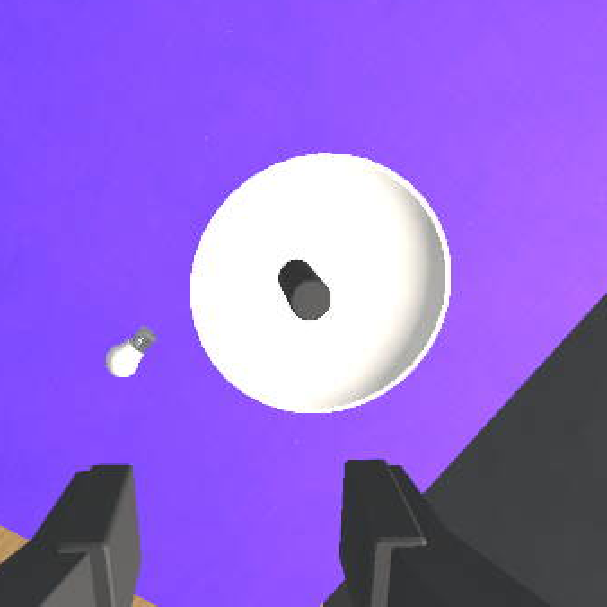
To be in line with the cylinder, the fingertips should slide 0.039 m to the right.
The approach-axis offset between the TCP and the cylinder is 0.238 m.
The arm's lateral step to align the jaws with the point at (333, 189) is 0.062 m to the right.
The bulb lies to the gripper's left.
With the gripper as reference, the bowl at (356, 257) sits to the right.
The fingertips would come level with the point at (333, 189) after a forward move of 0.299 m.
